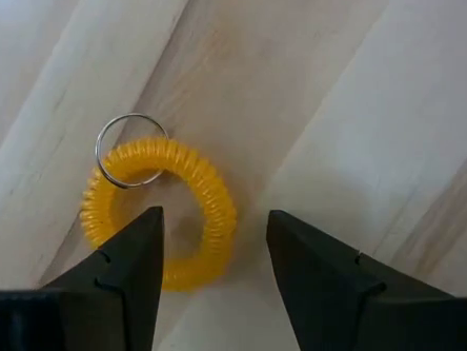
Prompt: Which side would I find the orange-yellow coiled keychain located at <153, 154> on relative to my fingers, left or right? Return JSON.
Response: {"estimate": "left"}

